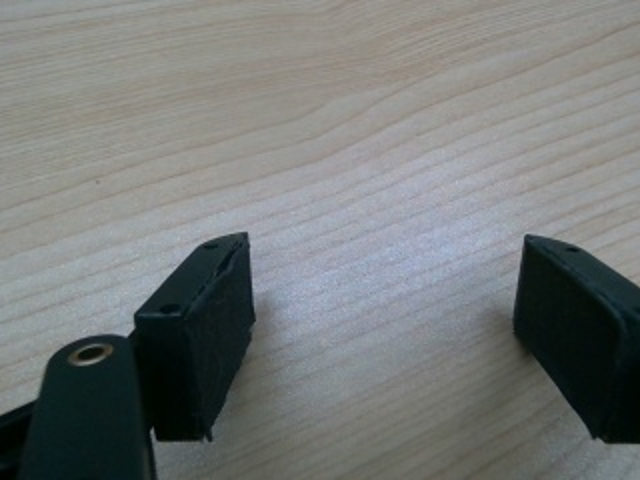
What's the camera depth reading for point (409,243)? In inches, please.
4.6 inches
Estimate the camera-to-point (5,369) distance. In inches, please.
4.2 inches
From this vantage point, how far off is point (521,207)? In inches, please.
4.8 inches
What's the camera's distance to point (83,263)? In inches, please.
4.7 inches
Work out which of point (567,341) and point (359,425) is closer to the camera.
Point (567,341)
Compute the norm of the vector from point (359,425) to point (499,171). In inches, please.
3.3 inches
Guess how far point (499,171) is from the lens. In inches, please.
5.0 inches
